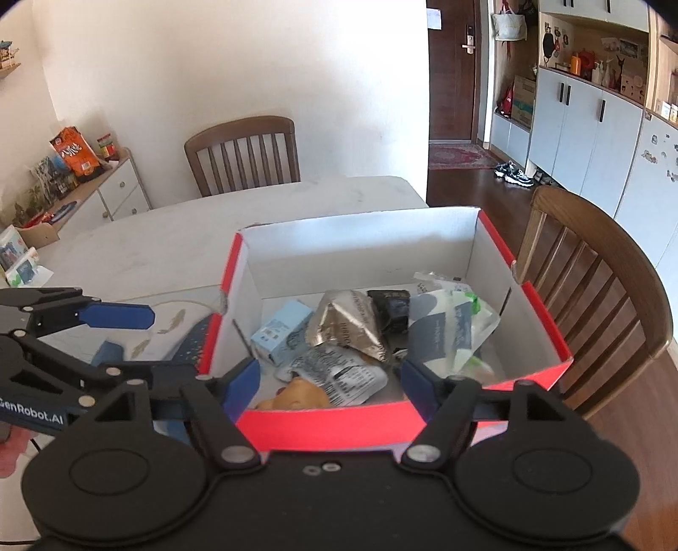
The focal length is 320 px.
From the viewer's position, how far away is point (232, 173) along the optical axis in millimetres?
1218

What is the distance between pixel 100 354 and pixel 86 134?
4.126 ft

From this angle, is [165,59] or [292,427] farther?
[165,59]

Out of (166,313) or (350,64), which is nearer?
(166,313)

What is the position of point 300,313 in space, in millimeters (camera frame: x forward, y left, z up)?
(342, 35, -25)

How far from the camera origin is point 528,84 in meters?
1.683

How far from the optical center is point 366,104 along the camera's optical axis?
108.9 cm

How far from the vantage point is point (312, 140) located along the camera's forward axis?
118.7cm

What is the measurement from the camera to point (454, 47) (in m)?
2.045

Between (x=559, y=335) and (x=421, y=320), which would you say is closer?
(x=559, y=335)

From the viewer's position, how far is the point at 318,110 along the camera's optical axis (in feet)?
3.598

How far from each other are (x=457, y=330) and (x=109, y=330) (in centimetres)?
47.4

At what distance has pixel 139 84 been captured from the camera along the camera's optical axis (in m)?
0.882

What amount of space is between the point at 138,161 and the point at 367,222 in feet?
4.255

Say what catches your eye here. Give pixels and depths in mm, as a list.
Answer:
- blue carton (280, 335): 323 mm
- red box (382, 424): 211 mm
- silver pouch (348, 324): 304 mm
- black packet (392, 307): 332 mm
- yellow spotted toy (297, 392): 243 mm
- crinkled white wrapper (335, 373): 283 mm

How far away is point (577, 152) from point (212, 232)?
7.090 ft

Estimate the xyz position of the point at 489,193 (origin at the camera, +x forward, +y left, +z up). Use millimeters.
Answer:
(2012, -1131, 700)

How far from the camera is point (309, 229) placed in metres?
0.339
